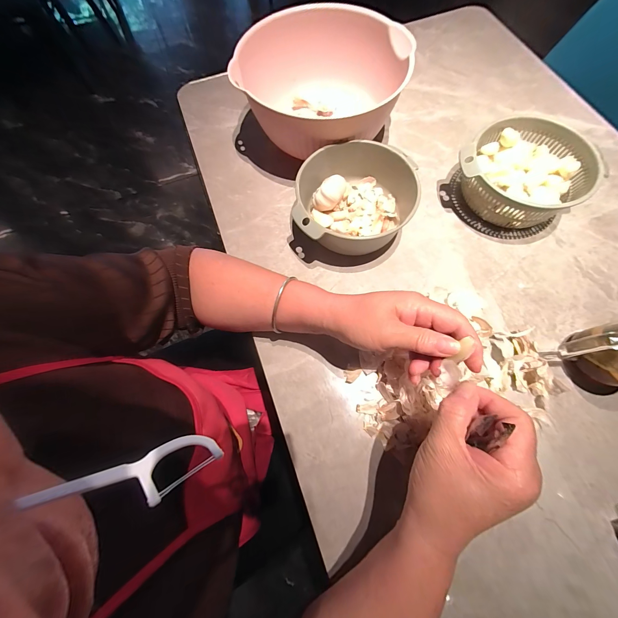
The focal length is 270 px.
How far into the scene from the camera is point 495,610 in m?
0.259

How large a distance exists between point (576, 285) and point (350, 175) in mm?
359

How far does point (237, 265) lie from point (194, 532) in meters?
0.264

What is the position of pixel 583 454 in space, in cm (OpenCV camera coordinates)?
(31.1, 16.5, 30.2)

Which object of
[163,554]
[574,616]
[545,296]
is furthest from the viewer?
[545,296]

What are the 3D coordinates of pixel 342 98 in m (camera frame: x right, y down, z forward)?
(0.061, -0.390, 0.493)

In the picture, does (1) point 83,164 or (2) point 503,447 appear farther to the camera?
(1) point 83,164

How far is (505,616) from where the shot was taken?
0.258 m

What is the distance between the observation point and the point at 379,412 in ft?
1.051

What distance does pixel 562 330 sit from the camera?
349 mm

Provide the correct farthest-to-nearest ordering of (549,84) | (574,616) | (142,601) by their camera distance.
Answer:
1. (549,84)
2. (574,616)
3. (142,601)

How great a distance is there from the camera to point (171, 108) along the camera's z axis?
154.6 centimetres

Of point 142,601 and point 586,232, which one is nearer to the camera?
point 142,601

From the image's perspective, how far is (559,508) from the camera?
28.5cm

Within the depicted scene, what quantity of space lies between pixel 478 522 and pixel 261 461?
400 millimetres

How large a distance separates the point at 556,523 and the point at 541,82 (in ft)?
2.332

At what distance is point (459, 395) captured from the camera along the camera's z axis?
0.211 meters

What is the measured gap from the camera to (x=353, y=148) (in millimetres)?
386

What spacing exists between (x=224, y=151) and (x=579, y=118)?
62.6 cm

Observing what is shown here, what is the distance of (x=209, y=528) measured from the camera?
24.1 centimetres

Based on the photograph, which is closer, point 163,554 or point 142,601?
point 142,601

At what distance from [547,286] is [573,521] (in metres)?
0.276

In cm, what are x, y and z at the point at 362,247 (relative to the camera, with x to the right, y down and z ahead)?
(7.8, -9.0, 39.1)
